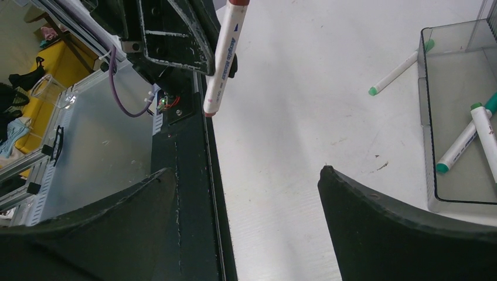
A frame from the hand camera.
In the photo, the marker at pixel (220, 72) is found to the left of the gripper.
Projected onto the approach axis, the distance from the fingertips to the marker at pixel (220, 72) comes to 2.8 inches.
